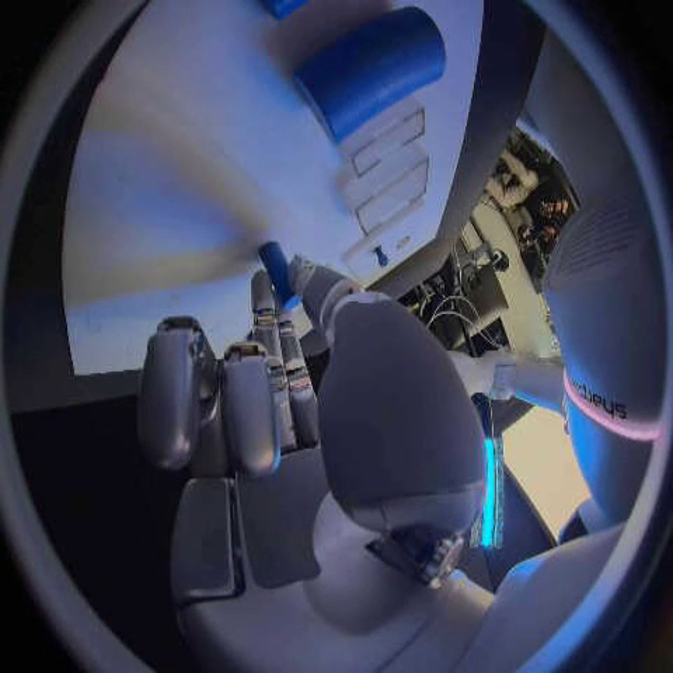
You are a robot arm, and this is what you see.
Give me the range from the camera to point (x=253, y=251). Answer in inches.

5.3 in.

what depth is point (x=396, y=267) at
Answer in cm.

35.9 cm.

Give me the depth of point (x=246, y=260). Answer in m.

0.137 m.

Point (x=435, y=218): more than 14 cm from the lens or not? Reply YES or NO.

YES.

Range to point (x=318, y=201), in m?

0.128 m.

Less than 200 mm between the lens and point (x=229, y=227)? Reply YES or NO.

YES.

